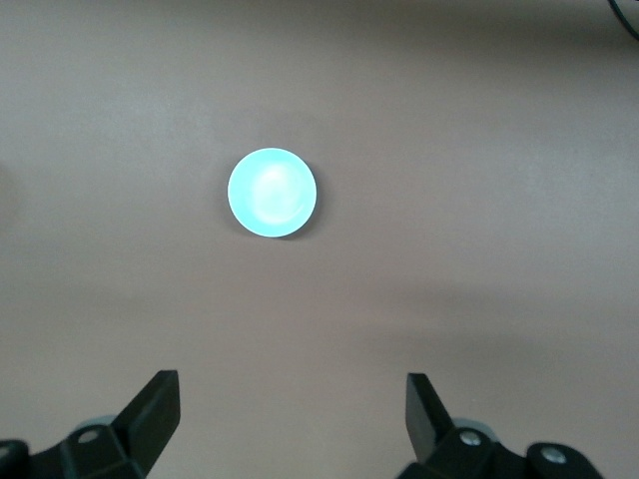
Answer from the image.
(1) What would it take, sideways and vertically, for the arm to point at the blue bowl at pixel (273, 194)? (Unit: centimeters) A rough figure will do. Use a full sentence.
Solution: The sideways and vertical offset from the gripper's axis to the blue bowl is 6cm to the left and 8cm up.
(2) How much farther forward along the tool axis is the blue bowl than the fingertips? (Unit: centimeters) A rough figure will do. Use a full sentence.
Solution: To be level with the blue bowl, the gripper must still advance 41cm.
